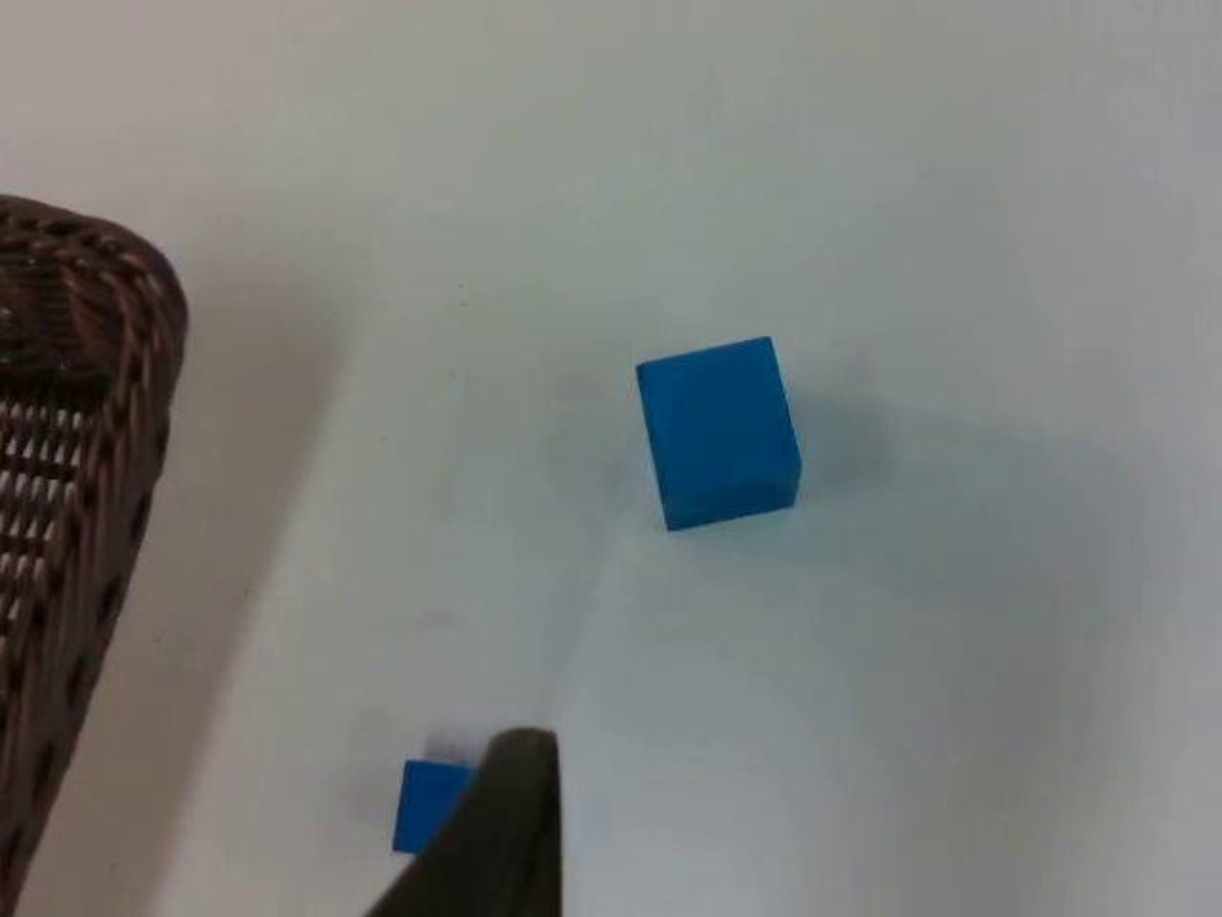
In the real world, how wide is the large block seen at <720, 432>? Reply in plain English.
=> 5.0 centimeters wide.
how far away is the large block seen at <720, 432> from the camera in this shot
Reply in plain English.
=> About 39.9 centimeters.
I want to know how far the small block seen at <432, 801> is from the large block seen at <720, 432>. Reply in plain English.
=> About 15.8 centimeters.
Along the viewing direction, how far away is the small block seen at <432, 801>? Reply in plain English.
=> The depth is 39.1 centimeters.
